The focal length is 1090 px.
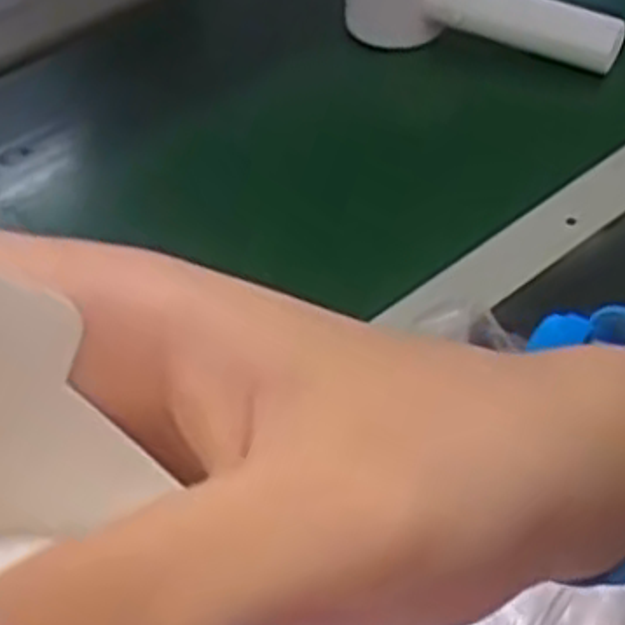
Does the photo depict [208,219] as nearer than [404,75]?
No

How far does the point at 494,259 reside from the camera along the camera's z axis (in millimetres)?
492

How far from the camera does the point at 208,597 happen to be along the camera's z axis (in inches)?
5.06

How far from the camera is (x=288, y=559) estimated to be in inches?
5.12

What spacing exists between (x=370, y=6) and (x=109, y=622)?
0.522 metres

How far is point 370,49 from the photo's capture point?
0.616 meters

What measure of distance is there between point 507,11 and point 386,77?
79 millimetres

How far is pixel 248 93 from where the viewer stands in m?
0.658

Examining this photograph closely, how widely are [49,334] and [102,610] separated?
0.120 ft

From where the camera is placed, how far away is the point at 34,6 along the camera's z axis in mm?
720

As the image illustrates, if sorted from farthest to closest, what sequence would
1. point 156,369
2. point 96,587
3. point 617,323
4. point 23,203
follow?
1. point 23,203
2. point 617,323
3. point 156,369
4. point 96,587

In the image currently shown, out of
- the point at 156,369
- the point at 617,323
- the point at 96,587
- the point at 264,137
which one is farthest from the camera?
the point at 264,137

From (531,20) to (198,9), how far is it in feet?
0.619

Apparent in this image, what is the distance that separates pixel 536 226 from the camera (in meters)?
0.495

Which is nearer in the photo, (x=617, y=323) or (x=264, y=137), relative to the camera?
(x=617, y=323)

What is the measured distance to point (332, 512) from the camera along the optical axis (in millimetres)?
131

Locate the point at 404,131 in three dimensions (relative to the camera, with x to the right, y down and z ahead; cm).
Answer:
(5.4, -10.6, 64.4)

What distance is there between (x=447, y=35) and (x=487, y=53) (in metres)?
0.026

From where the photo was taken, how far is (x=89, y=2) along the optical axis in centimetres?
72.9

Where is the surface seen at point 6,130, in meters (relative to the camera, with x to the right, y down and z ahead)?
(-0.161, -0.096, 0.596)

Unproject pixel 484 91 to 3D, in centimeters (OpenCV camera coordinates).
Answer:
(9.6, -12.3, 60.5)

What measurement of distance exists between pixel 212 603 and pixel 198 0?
0.542 metres

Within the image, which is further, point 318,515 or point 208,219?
point 208,219
